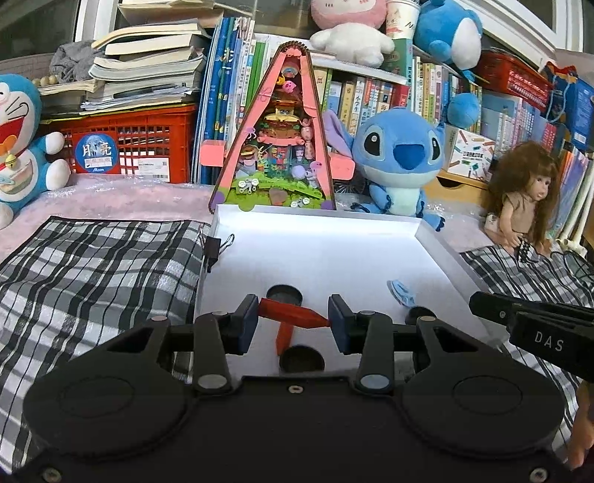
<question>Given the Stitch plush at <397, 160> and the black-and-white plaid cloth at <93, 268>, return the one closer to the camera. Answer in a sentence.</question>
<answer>The black-and-white plaid cloth is closer.</answer>
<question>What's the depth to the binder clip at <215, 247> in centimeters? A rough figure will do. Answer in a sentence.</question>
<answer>It's 26 centimeters away.</answer>
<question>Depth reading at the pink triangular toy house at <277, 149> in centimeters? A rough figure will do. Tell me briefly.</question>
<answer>About 36 centimeters.</answer>
